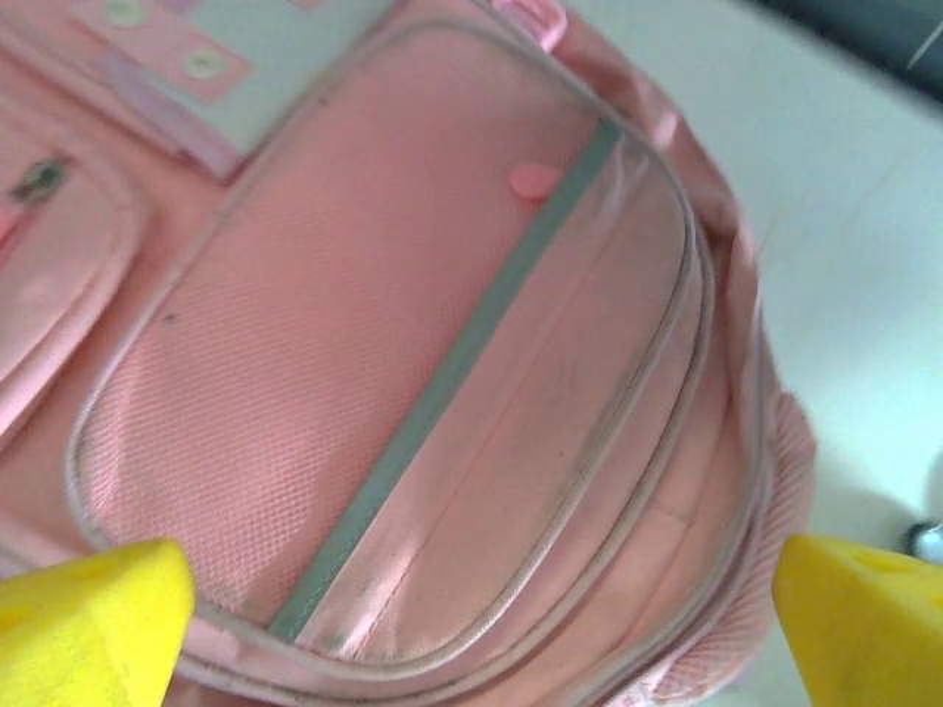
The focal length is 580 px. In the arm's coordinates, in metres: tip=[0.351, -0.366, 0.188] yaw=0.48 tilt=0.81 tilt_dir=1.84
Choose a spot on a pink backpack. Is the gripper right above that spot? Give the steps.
Pink backpack: pixel (423, 361)
Going straight down, the gripper lands at: (420, 554)
Gap right in the picture ≈ -0.001 m
Gap up in the picture ≈ 0.059 m
Picture right, in the arm's axes = (cos(yaw), sin(yaw)) = (cos(0.48), sin(0.48)) = (0.887, 0.462)
Picture up, in the arm's axes = (-sin(yaw), cos(yaw)) = (-0.462, 0.887)
Move = gap right × picture right + gap up × picture up = -0.001 × (0.887, 0.462) + 0.059 × (-0.462, 0.887) = (-0.028, 0.052) m
Target = tip + move = (0.351, -0.366) + (-0.028, 0.052) = (0.323, -0.314) m
Length of the move = √((-0.028)² + 0.052²) = 0.059 m
Lined up (within 0.02 m)? 0.059 ≥ 0.02, so no
